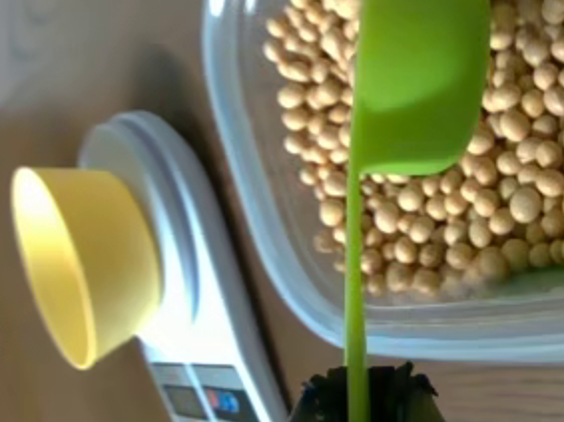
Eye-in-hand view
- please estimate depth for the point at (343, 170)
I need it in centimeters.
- It's about 18.5 cm away.
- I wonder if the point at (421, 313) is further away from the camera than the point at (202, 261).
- no
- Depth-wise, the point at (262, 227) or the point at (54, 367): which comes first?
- The closer one is the point at (262, 227).
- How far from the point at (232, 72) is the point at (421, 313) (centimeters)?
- Around 9.0 cm, point to point.
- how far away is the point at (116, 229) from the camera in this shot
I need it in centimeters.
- The camera is 35.1 cm from the point at (116, 229).
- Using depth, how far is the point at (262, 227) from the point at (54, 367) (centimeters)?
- Estimated: 76.7 cm.
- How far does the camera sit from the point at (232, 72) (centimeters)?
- Estimated at 19.1 cm.
